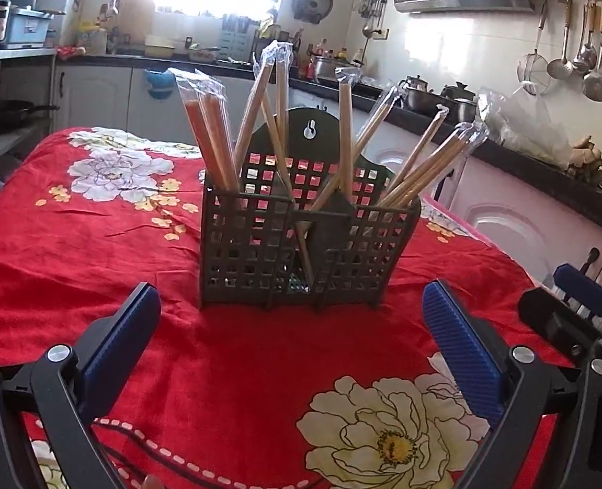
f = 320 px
depth at point (442, 48)	124.7 cm.
depth at the red cloth at (41, 264)	21.9 cm.
depth at the dark grey plastic holder at (303, 253)	26.3 cm.
depth at point (449, 2)	105.3 cm.
depth at point (157, 106)	137.5 cm.
depth at point (238, 356)	22.0 cm.
measured depth of point (413, 357)	25.4 cm.
